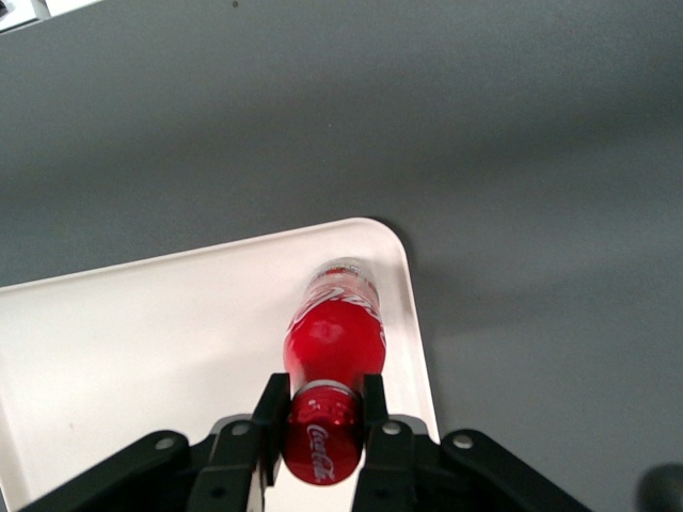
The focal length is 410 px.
How far apart are the tray at (140, 353) and the spot at (328, 377) in real space, point to point (centimetres)? Leave out the unit. Answer: 24.3
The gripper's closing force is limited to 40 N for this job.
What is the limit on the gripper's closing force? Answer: The closing force is limited to 40 N.
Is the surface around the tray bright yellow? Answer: No, the surface around the tray is grey.
What's the z-distance of the bottle at (333, 334) from the camera (centimetres)? Leave out the unit. Answer: 16.1
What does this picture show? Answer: A black gripper is around the capped end of a red Coca-Cola bottle over a cream-white tray on a grey surface.
